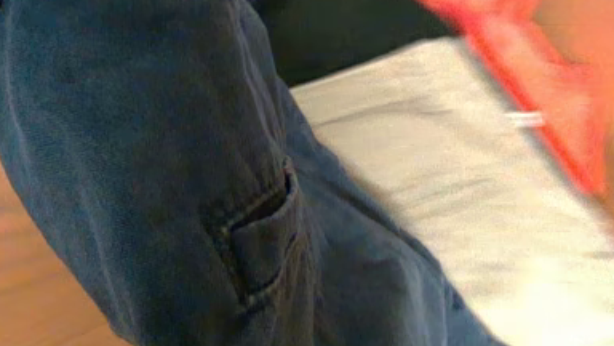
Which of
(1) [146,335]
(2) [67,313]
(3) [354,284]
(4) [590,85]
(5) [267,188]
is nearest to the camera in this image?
(1) [146,335]

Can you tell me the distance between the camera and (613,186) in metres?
0.420

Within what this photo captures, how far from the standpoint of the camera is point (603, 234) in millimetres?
393

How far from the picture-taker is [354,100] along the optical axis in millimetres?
371

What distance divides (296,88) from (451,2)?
0.166 m

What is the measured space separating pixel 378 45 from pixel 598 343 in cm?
24.7

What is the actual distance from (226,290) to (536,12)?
0.446 m

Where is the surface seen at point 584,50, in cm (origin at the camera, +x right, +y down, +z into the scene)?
(20.8, -9.2, 43.6)

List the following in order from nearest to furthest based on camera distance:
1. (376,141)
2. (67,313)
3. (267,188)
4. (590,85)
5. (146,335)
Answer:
1. (146,335)
2. (267,188)
3. (67,313)
4. (376,141)
5. (590,85)

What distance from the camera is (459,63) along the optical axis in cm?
41.3

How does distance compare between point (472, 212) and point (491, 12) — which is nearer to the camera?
point (472, 212)

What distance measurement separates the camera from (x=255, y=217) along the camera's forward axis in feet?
0.336

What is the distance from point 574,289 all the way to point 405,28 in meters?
0.215

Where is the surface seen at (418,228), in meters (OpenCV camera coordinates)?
(0.072, 0.037, 0.355)

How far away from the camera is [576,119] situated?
1.398 ft

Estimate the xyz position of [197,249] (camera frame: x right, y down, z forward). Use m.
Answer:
(-0.020, 0.014, 0.093)

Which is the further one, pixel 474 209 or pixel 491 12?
pixel 491 12

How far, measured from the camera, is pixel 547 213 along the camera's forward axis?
0.387 m

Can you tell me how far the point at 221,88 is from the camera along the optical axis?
10.5cm

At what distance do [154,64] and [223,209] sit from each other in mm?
31

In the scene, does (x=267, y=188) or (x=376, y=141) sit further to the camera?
(x=376, y=141)

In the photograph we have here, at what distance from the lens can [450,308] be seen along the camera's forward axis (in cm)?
33.4

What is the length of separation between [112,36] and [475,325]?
0.303 meters
